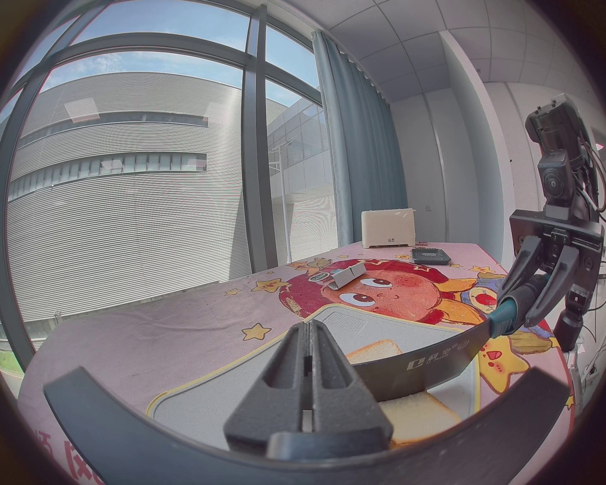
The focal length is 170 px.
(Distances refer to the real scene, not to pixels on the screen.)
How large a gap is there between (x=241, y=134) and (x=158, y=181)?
0.512 m

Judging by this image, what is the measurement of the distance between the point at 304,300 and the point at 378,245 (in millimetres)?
529

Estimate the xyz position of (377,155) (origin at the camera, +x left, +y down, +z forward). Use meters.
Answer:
(-0.805, -0.921, 1.543)

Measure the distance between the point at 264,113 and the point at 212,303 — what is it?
0.917 m

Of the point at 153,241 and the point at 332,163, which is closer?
the point at 153,241

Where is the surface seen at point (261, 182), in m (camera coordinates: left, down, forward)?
(0.192, -0.284, 0.745)

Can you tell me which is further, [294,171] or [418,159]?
[418,159]

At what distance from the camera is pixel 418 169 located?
7.756 ft

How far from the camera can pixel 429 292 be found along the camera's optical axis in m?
0.218

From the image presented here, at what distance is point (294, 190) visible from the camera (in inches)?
41.11

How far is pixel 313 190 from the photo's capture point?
116.5 centimetres

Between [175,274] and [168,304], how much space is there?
1.679ft

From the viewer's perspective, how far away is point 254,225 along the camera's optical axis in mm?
824

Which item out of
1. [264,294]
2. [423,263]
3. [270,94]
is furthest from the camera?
[270,94]

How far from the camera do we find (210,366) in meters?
0.119

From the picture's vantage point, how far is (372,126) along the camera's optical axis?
1475 millimetres

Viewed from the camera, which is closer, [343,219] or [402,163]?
[343,219]

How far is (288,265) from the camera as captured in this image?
1.608ft

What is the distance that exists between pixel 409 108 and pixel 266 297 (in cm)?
375.1

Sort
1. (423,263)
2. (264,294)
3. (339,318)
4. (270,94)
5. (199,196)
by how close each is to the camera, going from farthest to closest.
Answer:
(270,94)
(199,196)
(423,263)
(264,294)
(339,318)

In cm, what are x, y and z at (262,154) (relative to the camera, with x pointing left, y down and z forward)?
(19.3, -42.5, 73.7)

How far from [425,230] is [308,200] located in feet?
8.305

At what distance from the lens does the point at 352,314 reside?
0.639 feet
